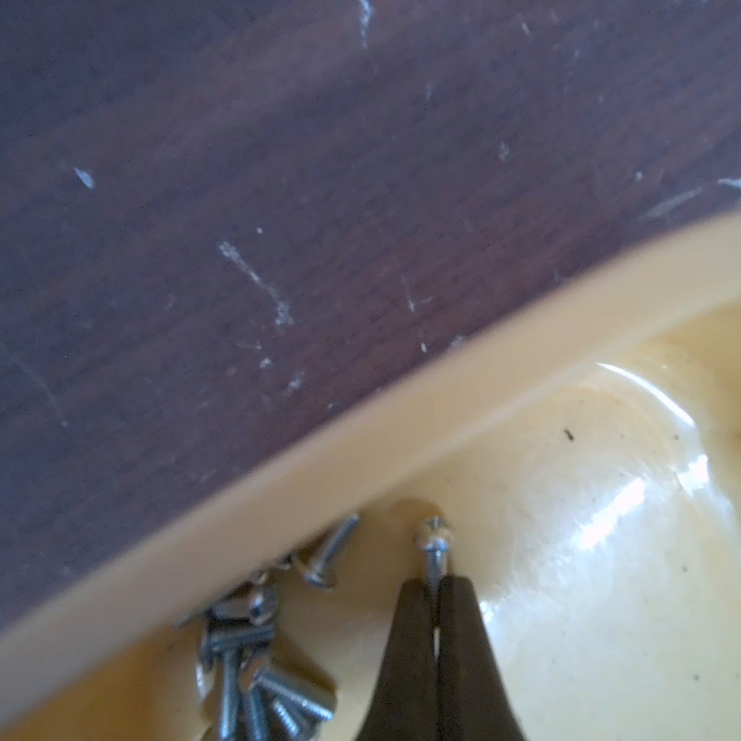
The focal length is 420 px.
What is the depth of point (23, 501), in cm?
9.5
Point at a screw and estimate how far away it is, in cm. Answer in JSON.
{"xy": [262, 672], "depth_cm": 9.6}
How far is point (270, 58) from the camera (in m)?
0.087
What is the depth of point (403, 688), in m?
0.064
